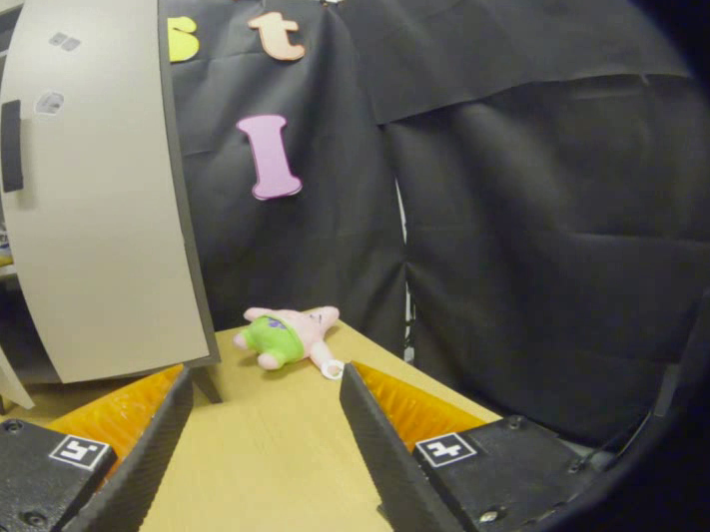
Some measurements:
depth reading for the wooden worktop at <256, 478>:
32.9 cm
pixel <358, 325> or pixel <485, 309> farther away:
pixel <358, 325>
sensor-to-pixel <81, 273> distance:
30.8 cm
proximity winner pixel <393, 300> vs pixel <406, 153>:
pixel <406, 153>
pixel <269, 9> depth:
83.0 cm
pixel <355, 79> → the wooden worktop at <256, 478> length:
130.1 cm
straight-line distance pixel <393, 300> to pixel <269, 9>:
140.9 cm
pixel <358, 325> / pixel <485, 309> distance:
47.7 cm
